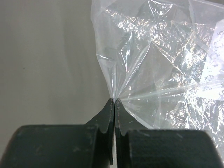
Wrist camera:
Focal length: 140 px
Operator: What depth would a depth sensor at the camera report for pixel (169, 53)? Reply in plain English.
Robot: Pixel (169, 53) sits about 0.218m away.
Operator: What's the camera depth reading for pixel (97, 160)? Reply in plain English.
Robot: Roughly 0.045m.
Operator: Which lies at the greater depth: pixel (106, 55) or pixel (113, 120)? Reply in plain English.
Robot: The farther one is pixel (106, 55).
